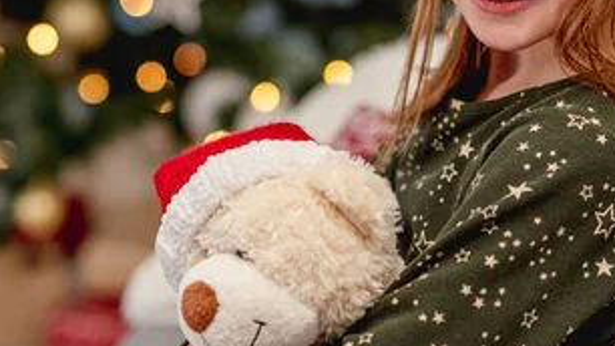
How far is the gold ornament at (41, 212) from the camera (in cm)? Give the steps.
Edge pixels: (37, 183), (38, 240)
Physical span ≈ 12.2 cm
Span in the image = √((38 - 37)² + (240 - 183)²) = 57 px
Focal length ≈ 1250 px
Distance from the camera = focal length · physical span / span in the image = 1250 · 12.2 / 57 = 267.5 cm
